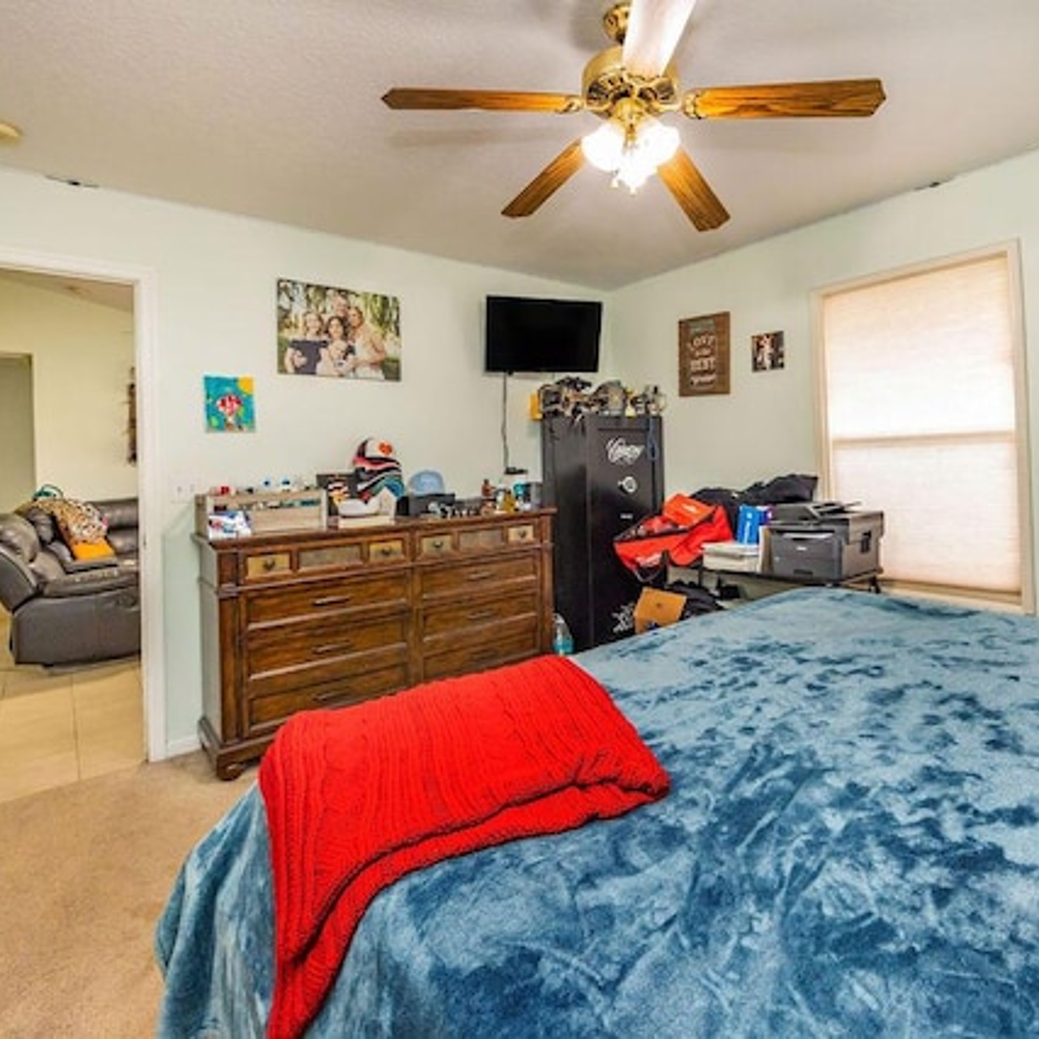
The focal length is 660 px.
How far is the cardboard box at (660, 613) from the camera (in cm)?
356.1
